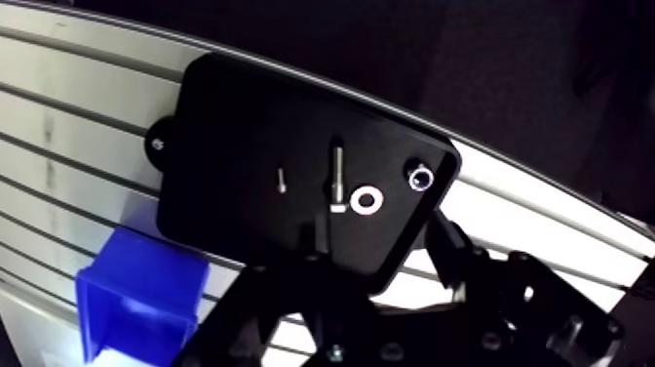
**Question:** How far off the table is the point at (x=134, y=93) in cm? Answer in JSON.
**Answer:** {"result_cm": 0.0}

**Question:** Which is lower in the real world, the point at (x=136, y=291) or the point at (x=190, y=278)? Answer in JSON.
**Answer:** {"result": "point at (x=190, y=278)"}

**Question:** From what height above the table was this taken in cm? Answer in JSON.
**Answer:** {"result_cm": 24.8}

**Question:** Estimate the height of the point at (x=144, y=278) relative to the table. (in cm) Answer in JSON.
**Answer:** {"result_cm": 5.0}

